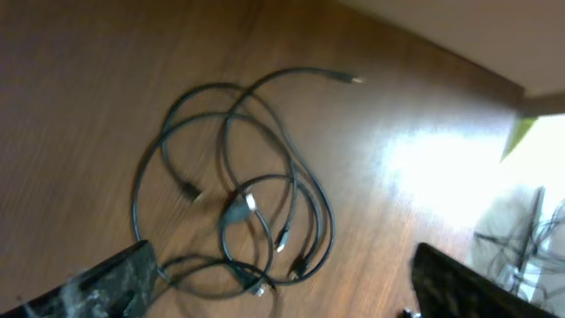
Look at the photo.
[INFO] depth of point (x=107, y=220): 34 centimeters
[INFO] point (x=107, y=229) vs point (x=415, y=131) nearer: point (x=107, y=229)
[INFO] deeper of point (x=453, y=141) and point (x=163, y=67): point (x=453, y=141)
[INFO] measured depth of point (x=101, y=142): 34 centimeters
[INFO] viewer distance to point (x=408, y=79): 39 centimeters
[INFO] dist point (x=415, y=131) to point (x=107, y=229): 42 centimeters
